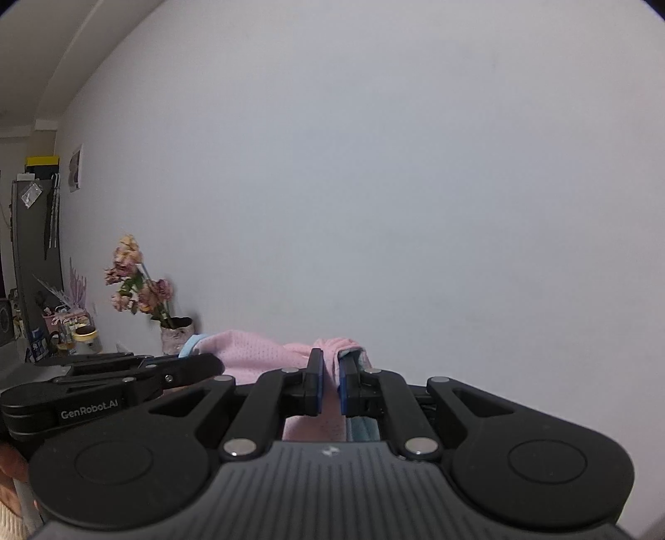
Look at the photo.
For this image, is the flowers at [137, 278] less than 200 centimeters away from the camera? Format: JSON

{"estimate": true}

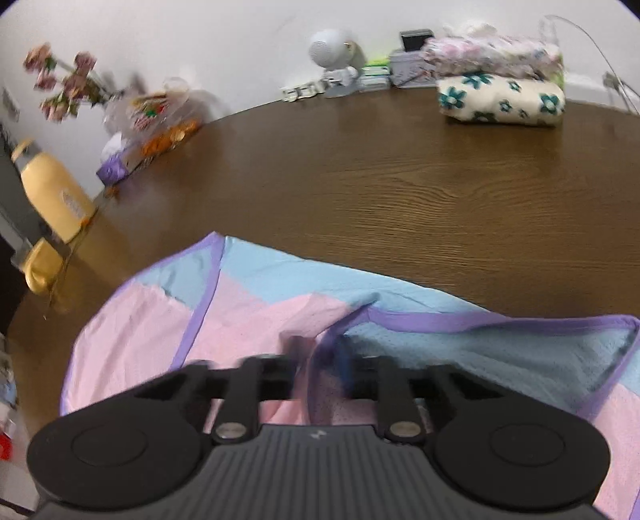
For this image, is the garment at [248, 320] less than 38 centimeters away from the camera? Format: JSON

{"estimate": true}

